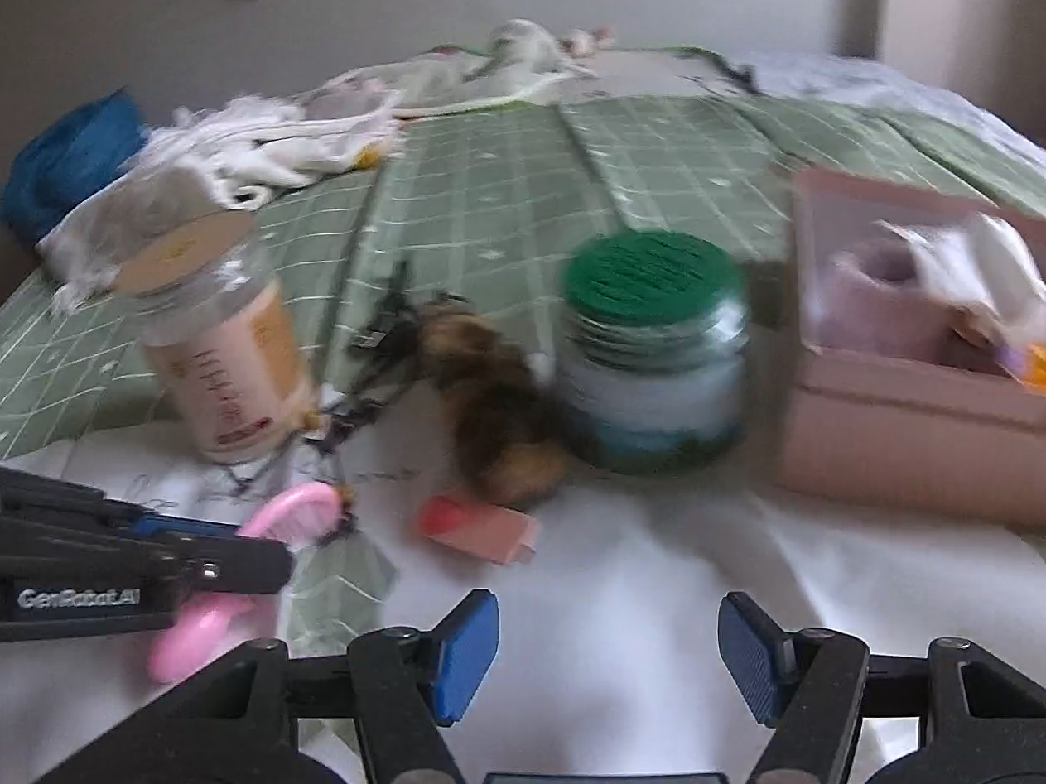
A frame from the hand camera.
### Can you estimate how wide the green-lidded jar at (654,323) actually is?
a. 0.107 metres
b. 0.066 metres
b

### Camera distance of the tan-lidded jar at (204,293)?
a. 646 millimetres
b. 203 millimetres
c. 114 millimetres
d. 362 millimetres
b

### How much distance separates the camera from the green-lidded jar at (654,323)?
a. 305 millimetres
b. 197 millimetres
b

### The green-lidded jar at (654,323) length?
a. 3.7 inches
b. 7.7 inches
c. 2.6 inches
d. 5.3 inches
a

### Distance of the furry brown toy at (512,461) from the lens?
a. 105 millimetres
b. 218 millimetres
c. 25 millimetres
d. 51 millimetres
b

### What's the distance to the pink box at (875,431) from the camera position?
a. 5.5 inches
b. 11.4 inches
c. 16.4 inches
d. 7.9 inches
d

